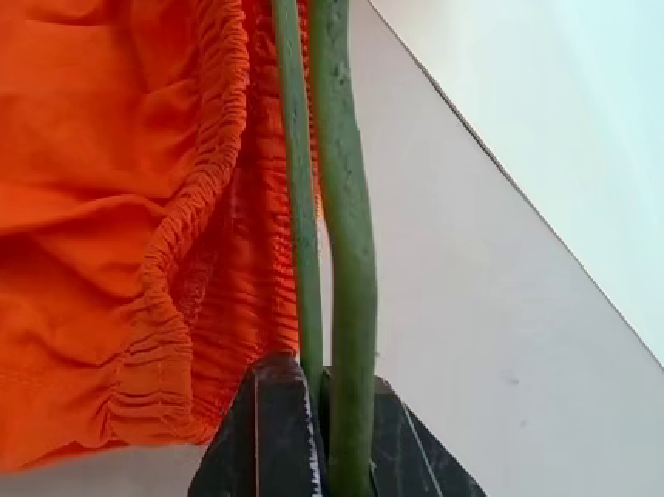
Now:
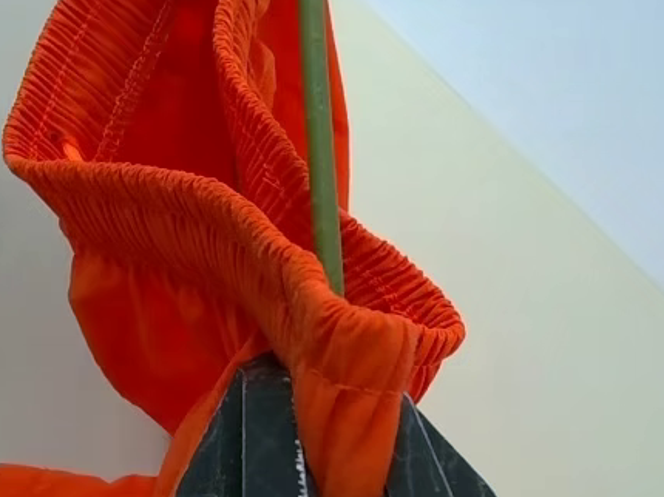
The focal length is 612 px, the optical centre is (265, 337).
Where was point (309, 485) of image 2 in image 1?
on the gripper
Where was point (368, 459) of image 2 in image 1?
moved
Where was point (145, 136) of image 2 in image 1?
out of view
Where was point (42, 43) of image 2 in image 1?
out of view
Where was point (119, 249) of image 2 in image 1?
moved
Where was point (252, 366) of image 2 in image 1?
on the gripper
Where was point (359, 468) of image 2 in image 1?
moved
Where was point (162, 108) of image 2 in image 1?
out of view
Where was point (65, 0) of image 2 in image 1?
out of view
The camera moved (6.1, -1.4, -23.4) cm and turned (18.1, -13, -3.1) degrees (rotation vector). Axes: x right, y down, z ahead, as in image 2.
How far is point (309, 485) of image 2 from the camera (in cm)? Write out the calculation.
Same point in image 1: it moves with the camera, so can't triangulate
Estimated depth ≈ 6.3 cm
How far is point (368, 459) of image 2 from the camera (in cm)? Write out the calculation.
Same point in image 1: it moved, so can't triangulate
Estimated depth ≈ 6.5 cm
